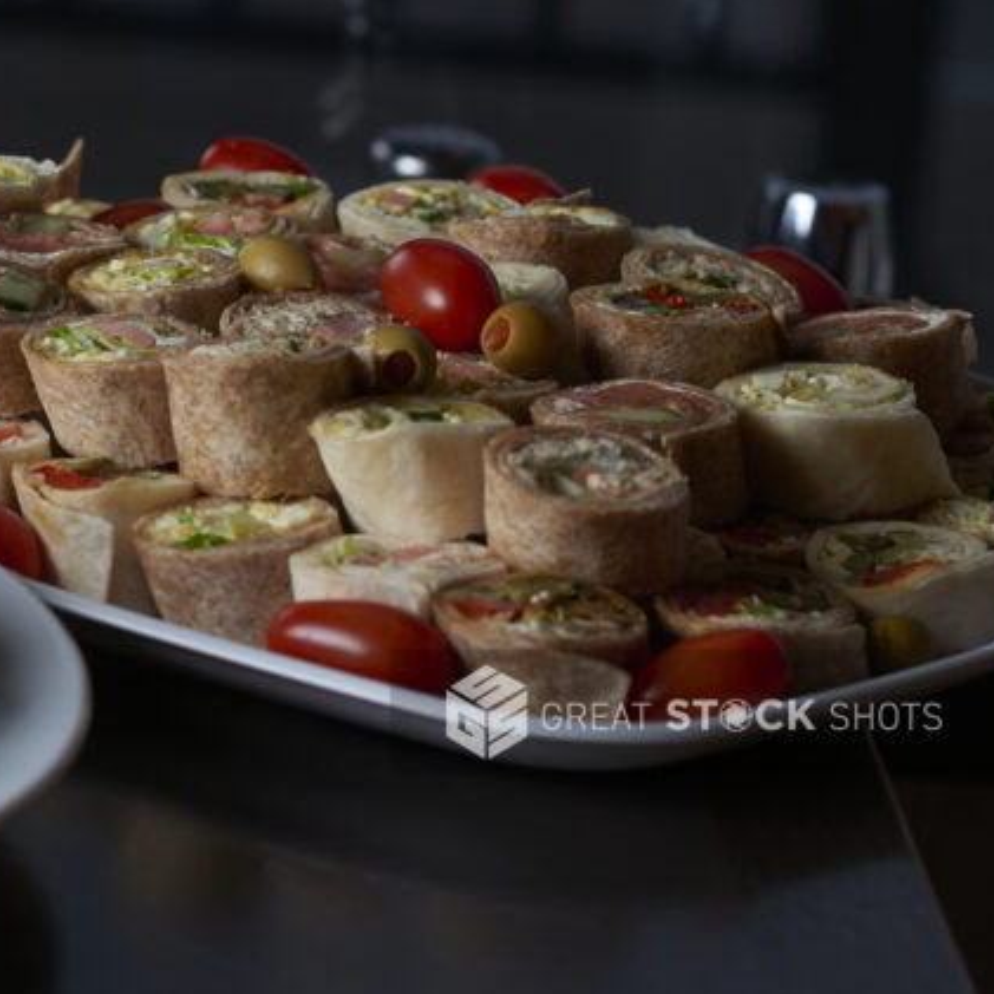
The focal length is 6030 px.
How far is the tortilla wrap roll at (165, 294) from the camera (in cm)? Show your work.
Edges: (79, 267), (238, 297)
True size ≈ 3.3 cm
Size in the image = √((238 - 79)² + (297 - 267)²) = 162 px
Distance from the camera = focal length × true size / size in the image = 6030 × 3.3 / 162 = 122.8 cm
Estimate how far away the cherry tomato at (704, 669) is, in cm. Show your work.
Edges: (636, 692), (788, 660)
True size ≈ 2.9 cm
Size in the image = √((788 - 636)² + (692 - 660)²) = 155 px
Distance from the camera = focal length × true size / size in the image = 6030 × 2.9 / 155 = 112.8 cm
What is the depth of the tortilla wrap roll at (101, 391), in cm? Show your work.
Edges: (23, 338), (203, 338)
True size ≈ 3.5 cm
Size in the image = 203 - 23 = 180 px
Distance from the camera = focal length × true size / size in the image = 6030 × 3.5 / 180 = 117.2 cm
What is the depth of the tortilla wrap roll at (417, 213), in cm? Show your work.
Edges: (339, 230), (506, 197)
True size ≈ 3.7 cm
Size in the image = √((506 - 339)² + (230 - 197)²) = 170 px
Distance from the camera = focal length × true size / size in the image = 6030 × 3.7 / 170 = 131.2 cm
